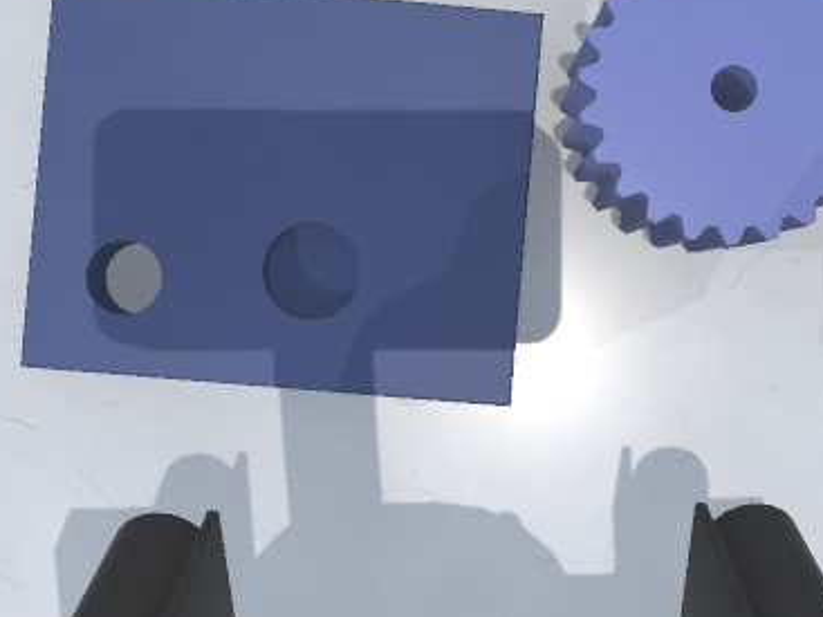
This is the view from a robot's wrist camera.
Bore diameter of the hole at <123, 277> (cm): 1.3 centimeters
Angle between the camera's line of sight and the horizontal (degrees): 87°
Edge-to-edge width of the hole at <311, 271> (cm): 1.7 centimeters
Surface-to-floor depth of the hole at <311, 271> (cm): 0.5 centimeters
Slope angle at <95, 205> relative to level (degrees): 0°
